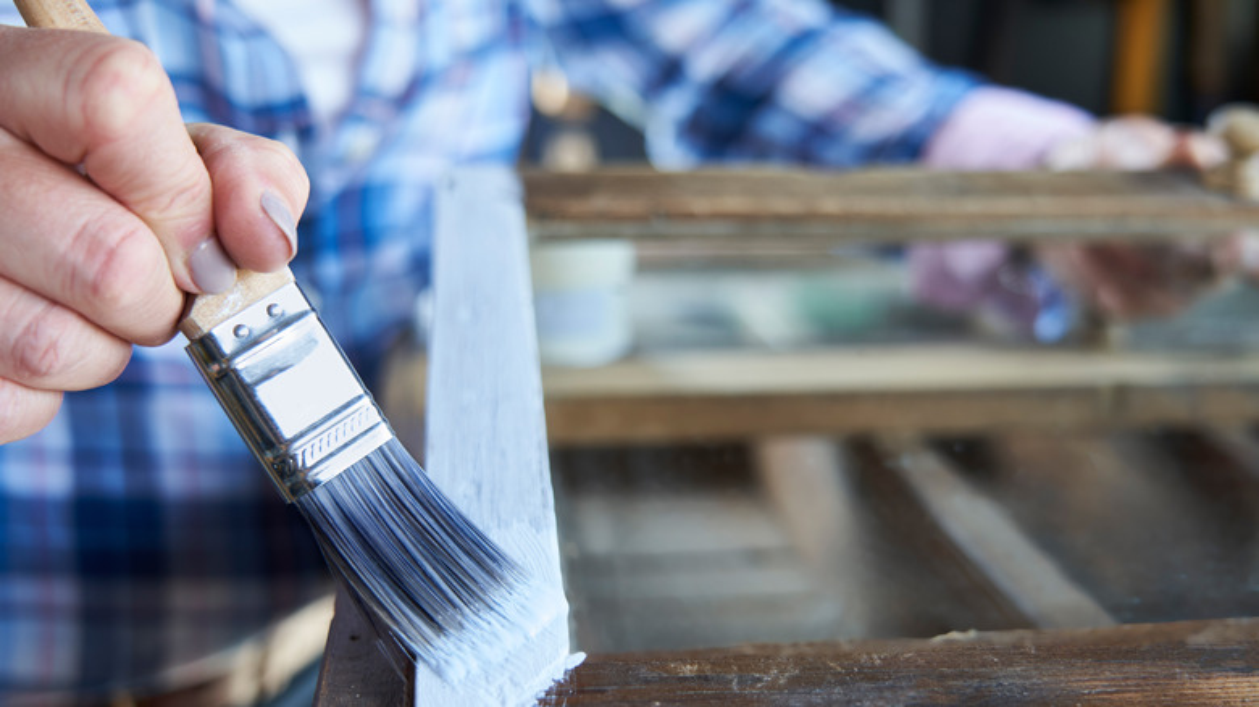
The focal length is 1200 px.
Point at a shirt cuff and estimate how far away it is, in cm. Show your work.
Position in the image: (1003, 131)
Edge pixels: (924, 147), (1090, 115)
Apparent span = √((1090 - 924)² + (147 - 115)²) = 169 px
Real span ≈ 11.0 cm
Distance = focal length · real span / apparent span = 1200 · 11.0 / 169 = 78.1 cm
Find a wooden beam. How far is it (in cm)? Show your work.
Position in the image: (473, 444)
Edge pixels: (454, 706), (493, 173)
Apparent span = √((493 - 454)² + (706 - 173)²) = 534 px
Real span ≈ 17.3 cm
Distance = focal length · real span / apparent span = 1200 · 17.3 / 534 = 38.9 cm
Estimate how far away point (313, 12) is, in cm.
65.2
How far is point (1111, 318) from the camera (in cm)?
67.1
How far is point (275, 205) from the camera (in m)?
0.33
